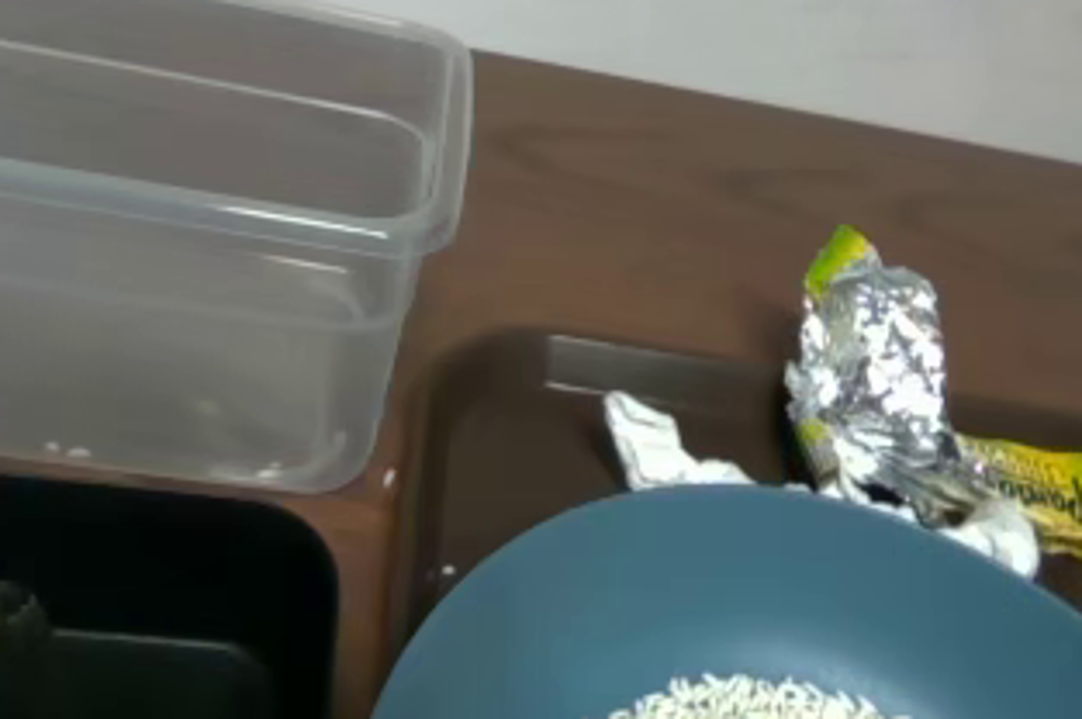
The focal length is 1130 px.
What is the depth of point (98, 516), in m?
0.250
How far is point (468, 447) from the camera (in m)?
0.352
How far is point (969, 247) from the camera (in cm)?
55.5
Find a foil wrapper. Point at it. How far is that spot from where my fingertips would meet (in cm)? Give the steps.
Where the fingertips would meet: at (558, 638), depth ≈ 9.5 cm
Foil wrapper: at (872, 413), depth ≈ 36.1 cm
Ahead = object depth − fingertip depth = 36.1 − 9.5 = 26.6 cm
Right of the fingertips ≈ 9.8 cm
Down from the fingertips ≈ 2.1 cm
Straight-line distance = √(ahead² + right² + down²) = √(26.6² + 9.8² + 2.1²) = 28.4 cm
